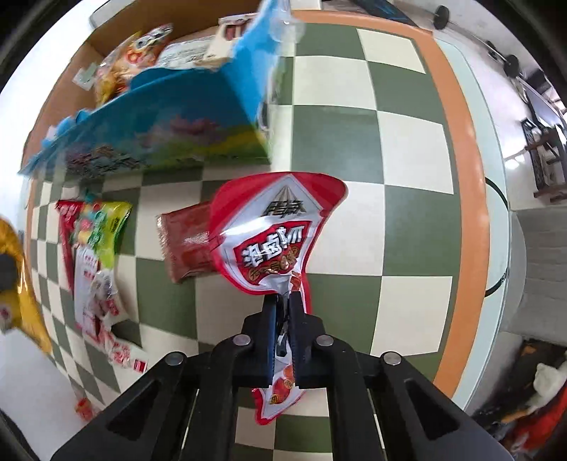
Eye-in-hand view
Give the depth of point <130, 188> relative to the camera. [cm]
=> 22.5 cm
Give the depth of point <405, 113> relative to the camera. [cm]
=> 19.6 cm
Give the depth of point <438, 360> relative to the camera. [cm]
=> 19.0 cm
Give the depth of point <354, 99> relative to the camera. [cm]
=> 20.2 cm
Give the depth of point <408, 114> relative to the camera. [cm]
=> 19.6 cm
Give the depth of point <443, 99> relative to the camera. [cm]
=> 18.9 cm
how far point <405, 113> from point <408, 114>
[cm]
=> 0.5 cm
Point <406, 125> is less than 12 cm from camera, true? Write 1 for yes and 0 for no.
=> 0
